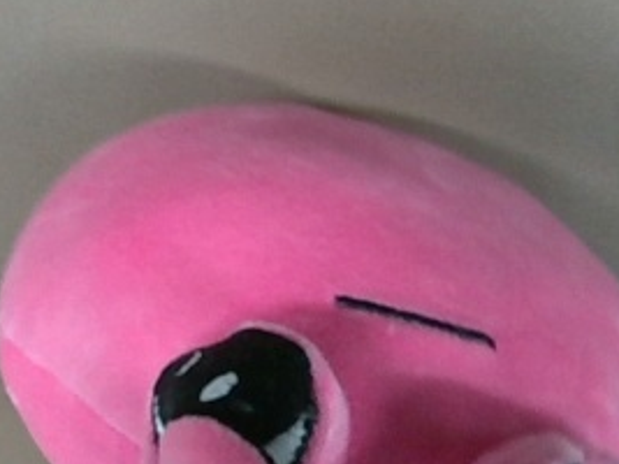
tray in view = No.
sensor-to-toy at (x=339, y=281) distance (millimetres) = 205
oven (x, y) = Not visible.
